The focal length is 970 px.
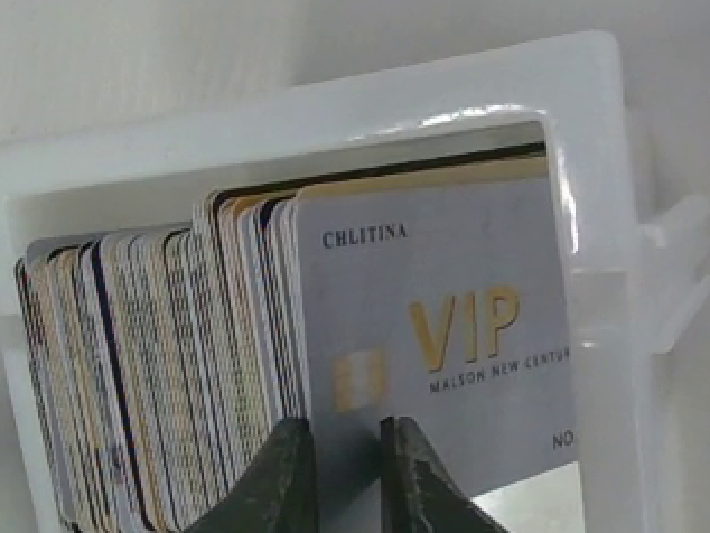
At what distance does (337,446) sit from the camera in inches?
5.60

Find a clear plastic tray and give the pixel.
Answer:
[307, 122]

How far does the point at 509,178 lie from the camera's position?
0.155 meters

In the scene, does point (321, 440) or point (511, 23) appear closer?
point (321, 440)

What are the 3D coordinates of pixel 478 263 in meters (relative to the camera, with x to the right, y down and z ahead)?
(0.020, 0.000, 0.154)

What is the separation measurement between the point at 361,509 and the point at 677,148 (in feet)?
0.337

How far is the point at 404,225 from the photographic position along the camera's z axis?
0.478 feet

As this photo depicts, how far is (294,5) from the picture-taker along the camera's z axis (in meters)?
0.232

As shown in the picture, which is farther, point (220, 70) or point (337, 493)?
point (220, 70)

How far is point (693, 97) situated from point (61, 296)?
0.420 feet

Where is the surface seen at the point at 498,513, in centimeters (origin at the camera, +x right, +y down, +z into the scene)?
(3.4, 5.8, 22.3)

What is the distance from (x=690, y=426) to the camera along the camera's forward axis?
205mm

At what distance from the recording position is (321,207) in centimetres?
13.8

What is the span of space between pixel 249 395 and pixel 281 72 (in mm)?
108

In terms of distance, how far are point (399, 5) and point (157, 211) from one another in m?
0.086

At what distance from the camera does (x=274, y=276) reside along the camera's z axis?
5.57 inches

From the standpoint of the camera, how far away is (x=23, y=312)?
0.580 ft

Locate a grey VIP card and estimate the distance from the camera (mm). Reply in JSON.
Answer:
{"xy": [440, 323], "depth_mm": 151}

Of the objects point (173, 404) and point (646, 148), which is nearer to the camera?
point (173, 404)
